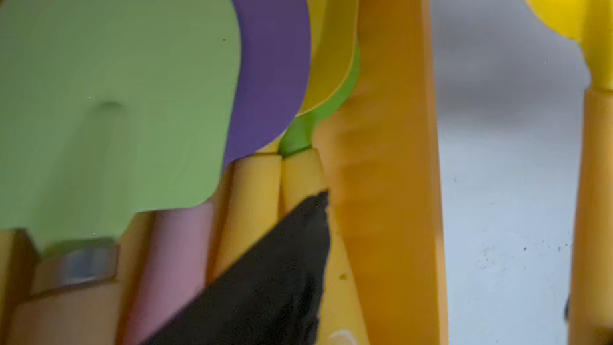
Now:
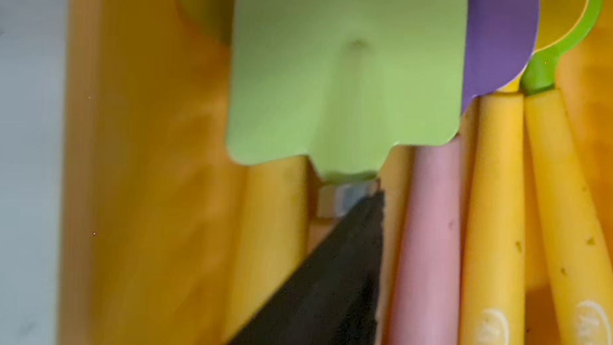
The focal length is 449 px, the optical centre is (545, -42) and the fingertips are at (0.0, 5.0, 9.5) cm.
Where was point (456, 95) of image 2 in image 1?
[218, 155]
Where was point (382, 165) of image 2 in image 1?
[123, 231]
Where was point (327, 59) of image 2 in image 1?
[70, 120]
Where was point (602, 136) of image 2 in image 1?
[352, 194]
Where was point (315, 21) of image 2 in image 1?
[65, 78]
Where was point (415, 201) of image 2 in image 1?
[154, 266]
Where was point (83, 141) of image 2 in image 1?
out of view
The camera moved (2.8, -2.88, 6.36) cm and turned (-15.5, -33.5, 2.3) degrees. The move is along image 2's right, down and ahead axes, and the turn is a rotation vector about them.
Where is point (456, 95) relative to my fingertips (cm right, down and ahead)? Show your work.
Match in image 1: (218, 155)
Lens distortion: small
Corrected for the turn = (218, 155) rotated by (15.5, 33.5, -2.3) degrees = (539, 3)
Disparity in y = 3 − 95 = -92 px
Pixels from centre = 3 − (-42) = 45 px
Depth = (focal length × move down − pixels from centre × move ahead) ÷ disparity = (449 × (-2.88) − 45 × 6.36) ÷ (-92) = (-1293.12 − 286.2) ÷ (-92) = -1579.32 ÷ (-92) = 17.2 cm
Right of the camera ≈ -3.4 cm
Down from the camera ≈ 4.9 cm
From the fingertips = (right, down, depth) − fingertips = (-3.4, 4.9, 17.2) − (0.0, 5.0, 9.5) = (-3.4, -0.1, 7.7) cm
Is that point where the fingertips would close? no
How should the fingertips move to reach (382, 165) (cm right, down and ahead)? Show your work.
Match in image 1: (123, 231)
Lens distortion: small
Corrected for the turn = (123, 231) rotated by (15.5, 33.5, -2.3) degrees = (491, 46)
Disparity in y = 46 − 165 = -119 px
Pixels from centre = 46 − (-42) = 88 px
Depth = (focal length × move down − pixels from centre × move ahead) ÷ disparity = (449 × (-2.88) − 88 × 6.36) ÷ (-119) = (-1293.12 − 559.68) ÷ (-119) = -1852.8 ÷ (-119) = 15.6 cm
Right of the camera ≈ -5.6 cm
Down from the camera ≈ 6.7 cm
From the fingertips = (right, down, depth) − fingertips = (-5.6, 6.7, 15.6) − (0.0, 5.0, 9.5) = (-5.6, 1.7, 6.1) cm
Is that point where the fingertips would close? no
